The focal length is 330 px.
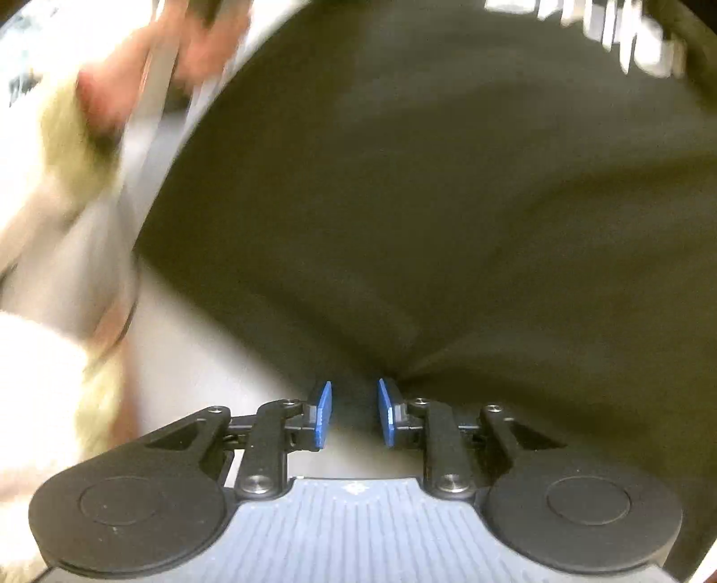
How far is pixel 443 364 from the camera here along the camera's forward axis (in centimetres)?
16.4

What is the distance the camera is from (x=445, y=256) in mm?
171

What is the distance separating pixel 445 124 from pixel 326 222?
0.092 m

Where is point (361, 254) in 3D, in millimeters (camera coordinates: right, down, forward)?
(3, -29, 187)

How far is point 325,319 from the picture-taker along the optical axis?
0.190 meters

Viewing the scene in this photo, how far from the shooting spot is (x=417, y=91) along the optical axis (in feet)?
0.574

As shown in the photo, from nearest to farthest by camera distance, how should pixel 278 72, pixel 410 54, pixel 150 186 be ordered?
1. pixel 410 54
2. pixel 278 72
3. pixel 150 186

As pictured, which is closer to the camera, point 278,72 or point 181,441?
point 181,441

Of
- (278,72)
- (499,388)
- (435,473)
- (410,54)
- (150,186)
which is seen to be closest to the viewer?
(435,473)

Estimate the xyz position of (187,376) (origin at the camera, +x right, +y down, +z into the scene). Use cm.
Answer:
(-13.6, 5.7, 24.2)

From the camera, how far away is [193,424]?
7.9 cm

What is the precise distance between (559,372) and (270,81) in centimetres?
27.0

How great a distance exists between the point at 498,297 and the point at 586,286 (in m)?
0.049

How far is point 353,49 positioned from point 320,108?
0.055 m

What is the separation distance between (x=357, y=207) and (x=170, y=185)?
19.6 centimetres

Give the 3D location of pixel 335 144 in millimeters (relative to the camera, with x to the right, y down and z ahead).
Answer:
(-13, -100, 194)

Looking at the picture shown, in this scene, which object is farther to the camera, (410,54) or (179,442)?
(410,54)

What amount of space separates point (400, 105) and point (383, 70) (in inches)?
1.34

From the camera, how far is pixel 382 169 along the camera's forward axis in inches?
7.20

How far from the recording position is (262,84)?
20.9cm

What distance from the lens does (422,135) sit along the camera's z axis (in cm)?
17.4

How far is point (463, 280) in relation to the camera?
167 mm
